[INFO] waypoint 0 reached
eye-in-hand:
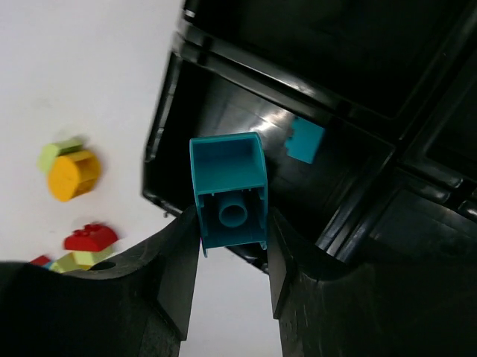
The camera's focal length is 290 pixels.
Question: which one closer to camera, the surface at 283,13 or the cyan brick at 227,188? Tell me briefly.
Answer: The cyan brick at 227,188 is closer.

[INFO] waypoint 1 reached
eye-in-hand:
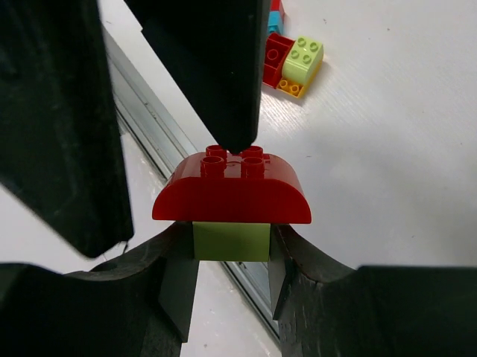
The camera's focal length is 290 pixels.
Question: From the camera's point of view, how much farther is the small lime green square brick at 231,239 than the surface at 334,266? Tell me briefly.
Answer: Close to 0.044 m.

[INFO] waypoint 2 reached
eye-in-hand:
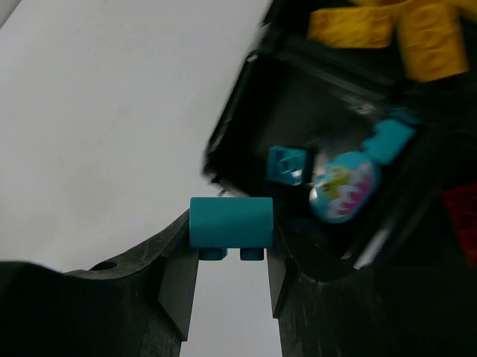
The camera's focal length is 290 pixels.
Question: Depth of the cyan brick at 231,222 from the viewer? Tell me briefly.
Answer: Looks like 0.116 m.

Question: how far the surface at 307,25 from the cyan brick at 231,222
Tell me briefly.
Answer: I get 0.237 m.

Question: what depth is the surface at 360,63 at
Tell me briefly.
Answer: Estimated at 0.185 m.

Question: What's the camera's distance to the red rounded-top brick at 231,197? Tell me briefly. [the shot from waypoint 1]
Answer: It's roughly 0.111 m from the lens.

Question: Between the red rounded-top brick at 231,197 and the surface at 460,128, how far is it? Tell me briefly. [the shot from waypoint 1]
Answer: Roughly 0.321 m in a straight line.

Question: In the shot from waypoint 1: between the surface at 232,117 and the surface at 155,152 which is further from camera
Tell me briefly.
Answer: The surface at 155,152 is further away.

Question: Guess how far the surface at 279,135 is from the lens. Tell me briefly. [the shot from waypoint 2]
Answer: I'd estimate 0.296 m.

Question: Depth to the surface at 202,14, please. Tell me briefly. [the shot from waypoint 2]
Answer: Maybe 0.339 m.

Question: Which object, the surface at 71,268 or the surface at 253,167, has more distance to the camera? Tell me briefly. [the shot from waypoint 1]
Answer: Probably the surface at 71,268.

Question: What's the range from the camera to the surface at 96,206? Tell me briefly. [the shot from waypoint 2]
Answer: Close to 0.446 m.

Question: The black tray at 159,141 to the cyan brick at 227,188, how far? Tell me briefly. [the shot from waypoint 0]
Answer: approx 0.144 m

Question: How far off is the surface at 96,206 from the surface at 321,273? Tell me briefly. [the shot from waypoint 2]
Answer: Best guess: 0.451 m.

